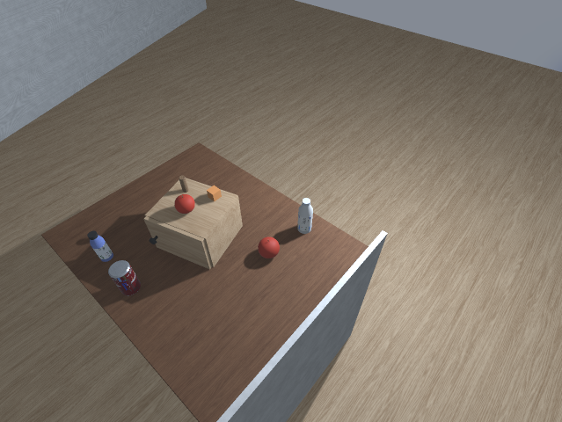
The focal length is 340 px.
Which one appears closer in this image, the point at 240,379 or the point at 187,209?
the point at 240,379

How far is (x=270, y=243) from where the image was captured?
3.965 feet

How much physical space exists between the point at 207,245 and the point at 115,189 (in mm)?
1853

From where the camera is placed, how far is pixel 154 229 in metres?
1.19

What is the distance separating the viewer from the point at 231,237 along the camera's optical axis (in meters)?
1.30

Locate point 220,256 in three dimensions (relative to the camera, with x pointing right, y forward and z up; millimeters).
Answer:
(-224, 1251, -167)

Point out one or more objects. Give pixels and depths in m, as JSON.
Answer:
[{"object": "bottle", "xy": [100, 246], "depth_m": 1.190}, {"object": "can", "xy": [124, 278], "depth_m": 1.081}]

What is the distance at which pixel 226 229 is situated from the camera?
123.0cm

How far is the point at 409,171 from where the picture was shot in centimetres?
275.9

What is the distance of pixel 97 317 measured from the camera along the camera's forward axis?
193.2 cm

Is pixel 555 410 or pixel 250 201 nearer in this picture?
pixel 250 201

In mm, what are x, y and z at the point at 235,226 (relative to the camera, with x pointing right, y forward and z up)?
(-175, 1293, -59)

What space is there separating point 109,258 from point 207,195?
0.43 metres

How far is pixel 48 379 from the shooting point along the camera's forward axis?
1.71 metres

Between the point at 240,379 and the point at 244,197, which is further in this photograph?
the point at 244,197

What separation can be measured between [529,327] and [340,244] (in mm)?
1386

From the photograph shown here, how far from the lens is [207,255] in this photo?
1163mm

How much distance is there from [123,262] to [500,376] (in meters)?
1.85
